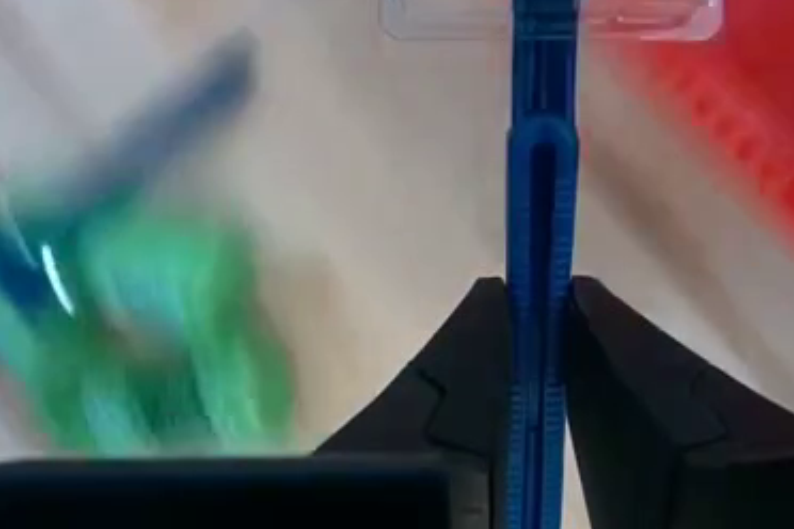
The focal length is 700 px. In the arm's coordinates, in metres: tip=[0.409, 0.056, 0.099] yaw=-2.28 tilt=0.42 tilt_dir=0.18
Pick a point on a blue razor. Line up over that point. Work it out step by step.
Blue razor: pixel (541, 139)
Where the gripper would land: (632, 232)
Error right in the picture ≈ 0.003 m
Error up in the picture ≈ 0.029 m
Picture right, in the arm's axes = (cos(yaw), sin(yaw)) = (cos(-2.28), sin(-2.28)) = (-0.651, -0.759)
Picture up, in the arm's axes = (-sin(yaw), cos(yaw)) = (0.759, -0.651)
Move = error right * picture right + error up * picture up = 0.003 * (-0.651, -0.759) + 0.029 * (0.759, -0.651) = (0.020, -0.021) m
Goal = tip + move = (0.409, 0.056) + (0.020, -0.021) = (0.429, 0.035) m
Length of the move = sqrt(0.020^2 + (-0.021)^2) = 0.029 m
Lined up to begin with (within 0.02 m)? 0.029 >= 0.02, so no
